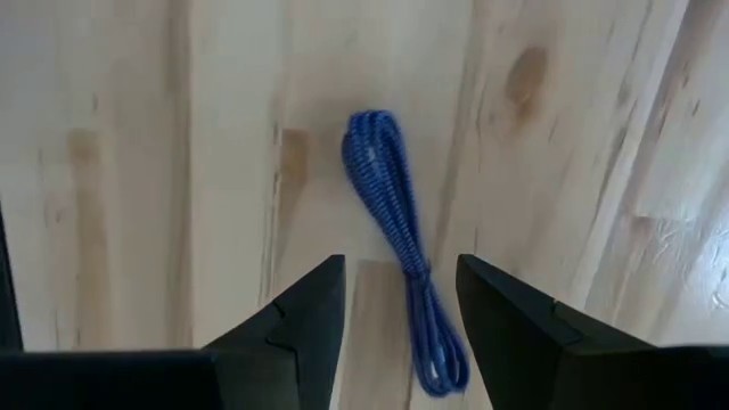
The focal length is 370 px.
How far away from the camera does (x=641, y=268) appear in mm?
199

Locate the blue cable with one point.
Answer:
[398,238]

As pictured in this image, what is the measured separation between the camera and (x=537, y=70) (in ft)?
0.56

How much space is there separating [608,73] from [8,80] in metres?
0.28

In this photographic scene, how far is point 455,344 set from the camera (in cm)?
19.7

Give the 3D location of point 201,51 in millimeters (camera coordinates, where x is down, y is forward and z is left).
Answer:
(-69, 164, 77)

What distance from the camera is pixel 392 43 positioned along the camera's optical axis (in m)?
0.17

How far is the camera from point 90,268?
0.19 m

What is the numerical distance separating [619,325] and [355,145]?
18.3 cm

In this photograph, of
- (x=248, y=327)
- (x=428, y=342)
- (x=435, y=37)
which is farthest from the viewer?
(x=428, y=342)

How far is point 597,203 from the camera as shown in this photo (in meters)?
0.19

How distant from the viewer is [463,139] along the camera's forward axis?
17.8cm

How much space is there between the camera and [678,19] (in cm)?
16.4

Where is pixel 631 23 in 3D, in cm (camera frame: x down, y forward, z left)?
(-8.2, 16.4, -11.7)

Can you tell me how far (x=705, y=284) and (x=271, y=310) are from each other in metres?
0.24

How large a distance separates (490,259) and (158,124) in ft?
0.58

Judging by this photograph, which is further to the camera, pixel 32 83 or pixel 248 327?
pixel 32 83

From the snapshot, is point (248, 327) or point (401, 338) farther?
point (401, 338)
